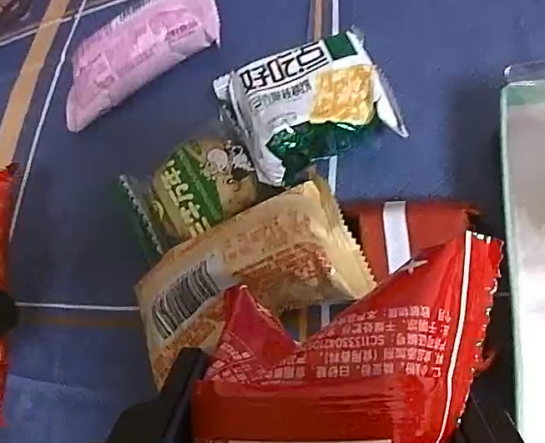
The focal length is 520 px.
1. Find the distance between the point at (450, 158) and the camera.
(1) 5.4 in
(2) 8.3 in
(2)
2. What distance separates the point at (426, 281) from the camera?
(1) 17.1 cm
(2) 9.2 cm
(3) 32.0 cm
(2)
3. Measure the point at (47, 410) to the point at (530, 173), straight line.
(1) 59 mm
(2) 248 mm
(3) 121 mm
(2)
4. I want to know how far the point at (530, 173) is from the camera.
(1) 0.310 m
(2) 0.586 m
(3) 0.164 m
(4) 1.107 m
(3)
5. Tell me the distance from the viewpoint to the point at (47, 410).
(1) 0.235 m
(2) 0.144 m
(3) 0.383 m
(1)
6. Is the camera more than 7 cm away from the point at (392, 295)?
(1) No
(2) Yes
(2)
